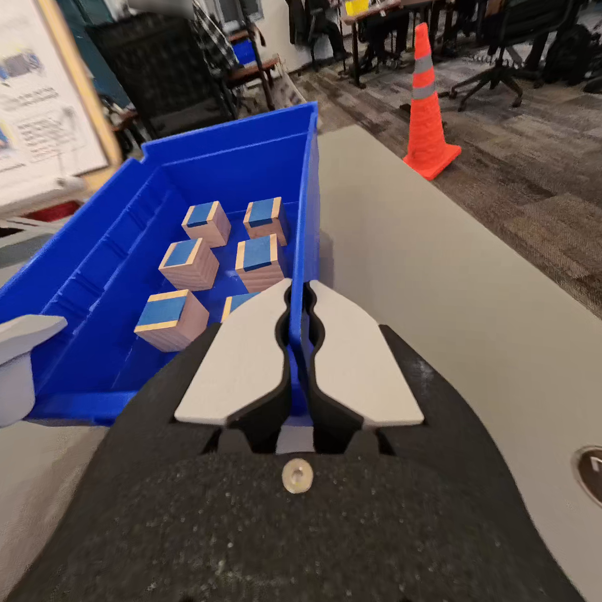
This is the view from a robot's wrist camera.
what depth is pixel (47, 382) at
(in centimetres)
17.8
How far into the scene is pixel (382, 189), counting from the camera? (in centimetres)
38.9
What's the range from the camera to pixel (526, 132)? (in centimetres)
175.8
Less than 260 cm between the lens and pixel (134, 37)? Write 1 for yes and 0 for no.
1
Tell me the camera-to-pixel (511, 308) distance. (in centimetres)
21.9
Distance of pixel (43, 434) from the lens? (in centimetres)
24.6
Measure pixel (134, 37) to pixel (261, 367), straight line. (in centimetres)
186.1
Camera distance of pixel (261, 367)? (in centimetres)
7.7
